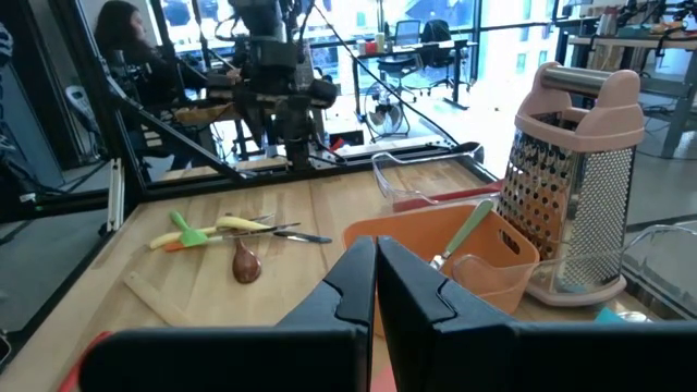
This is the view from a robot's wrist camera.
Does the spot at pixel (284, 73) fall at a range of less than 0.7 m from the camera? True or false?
true
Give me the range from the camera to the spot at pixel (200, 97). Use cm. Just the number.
175.7
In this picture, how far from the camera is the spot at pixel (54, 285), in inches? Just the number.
21.0
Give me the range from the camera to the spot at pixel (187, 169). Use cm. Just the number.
90.3
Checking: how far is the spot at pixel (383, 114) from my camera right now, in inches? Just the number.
137.6
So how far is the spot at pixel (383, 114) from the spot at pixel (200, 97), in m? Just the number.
2.072
